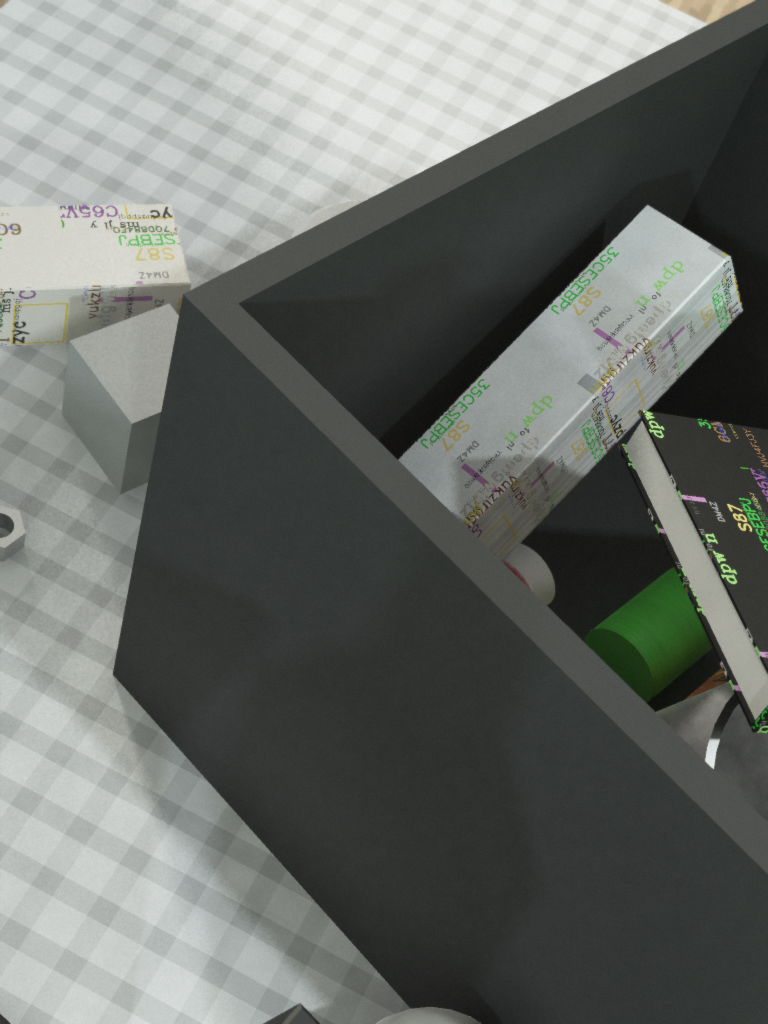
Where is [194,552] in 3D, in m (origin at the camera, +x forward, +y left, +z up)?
(0.567, 0.063, -0.014)

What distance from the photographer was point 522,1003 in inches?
21.70

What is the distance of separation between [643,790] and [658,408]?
0.38 metres

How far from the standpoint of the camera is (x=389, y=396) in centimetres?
63.5

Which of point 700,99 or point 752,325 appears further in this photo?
point 752,325

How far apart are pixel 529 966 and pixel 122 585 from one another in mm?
246

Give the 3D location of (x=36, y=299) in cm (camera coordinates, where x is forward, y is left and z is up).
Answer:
(73.1, 14.9, 9.1)

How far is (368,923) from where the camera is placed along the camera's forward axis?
0.61 metres

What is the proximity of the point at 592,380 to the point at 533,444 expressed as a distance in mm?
32

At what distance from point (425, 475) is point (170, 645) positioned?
111mm

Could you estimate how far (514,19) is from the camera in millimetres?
971

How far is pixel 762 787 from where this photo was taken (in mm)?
611

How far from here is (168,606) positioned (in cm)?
60.2

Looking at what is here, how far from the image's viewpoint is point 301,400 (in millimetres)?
481

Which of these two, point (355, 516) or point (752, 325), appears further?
point (752, 325)

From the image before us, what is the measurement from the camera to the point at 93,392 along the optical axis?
0.70 metres

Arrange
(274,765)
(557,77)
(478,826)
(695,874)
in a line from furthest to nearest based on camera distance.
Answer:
(557,77) > (274,765) > (478,826) > (695,874)
